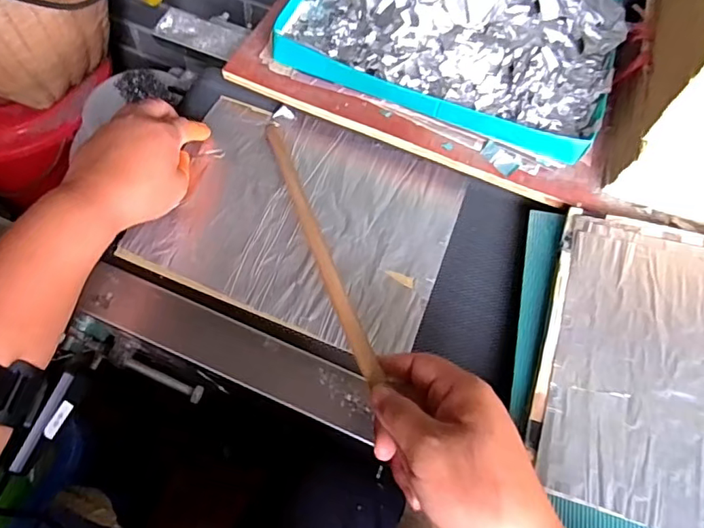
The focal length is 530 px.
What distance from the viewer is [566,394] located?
1.199 feet

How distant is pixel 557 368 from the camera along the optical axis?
0.38 metres

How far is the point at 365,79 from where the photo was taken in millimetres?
456

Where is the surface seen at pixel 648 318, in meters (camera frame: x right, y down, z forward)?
(0.206, 0.036, 0.388)

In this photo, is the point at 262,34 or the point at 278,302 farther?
the point at 262,34

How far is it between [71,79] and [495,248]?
64.9 centimetres

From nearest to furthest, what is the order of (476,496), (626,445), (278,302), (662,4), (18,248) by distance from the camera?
(476,496) < (18,248) < (626,445) < (278,302) < (662,4)

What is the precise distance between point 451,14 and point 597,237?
0.23 meters

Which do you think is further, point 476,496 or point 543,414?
point 543,414

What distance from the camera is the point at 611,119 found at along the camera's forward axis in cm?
49.0

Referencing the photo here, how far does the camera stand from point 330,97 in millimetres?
473

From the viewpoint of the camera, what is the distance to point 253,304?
0.42 metres

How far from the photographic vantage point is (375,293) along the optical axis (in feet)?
1.42

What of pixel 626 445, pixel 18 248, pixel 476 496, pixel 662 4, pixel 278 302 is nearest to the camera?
pixel 476 496

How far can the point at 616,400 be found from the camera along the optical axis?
0.36 metres

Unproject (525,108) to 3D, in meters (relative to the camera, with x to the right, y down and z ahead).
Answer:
(0.150, -0.136, 0.460)

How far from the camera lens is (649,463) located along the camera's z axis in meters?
0.34

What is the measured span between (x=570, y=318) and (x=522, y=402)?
7.0 centimetres

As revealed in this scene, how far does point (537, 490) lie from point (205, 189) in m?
0.33

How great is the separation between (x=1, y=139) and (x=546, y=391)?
80.4 cm

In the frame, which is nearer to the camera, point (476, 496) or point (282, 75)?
point (476, 496)

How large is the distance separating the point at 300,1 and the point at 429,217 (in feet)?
0.80

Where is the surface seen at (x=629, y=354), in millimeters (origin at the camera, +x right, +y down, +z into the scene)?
(187, 60, 377)
